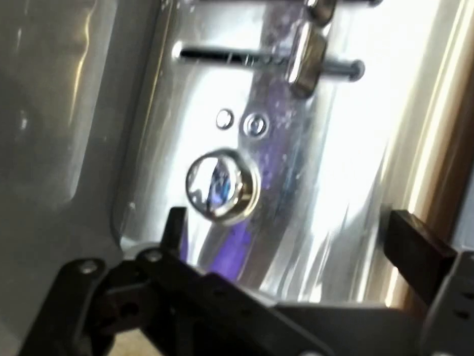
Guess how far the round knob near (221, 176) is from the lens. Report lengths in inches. 7.8 in.
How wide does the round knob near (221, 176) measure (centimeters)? 4.2 cm.
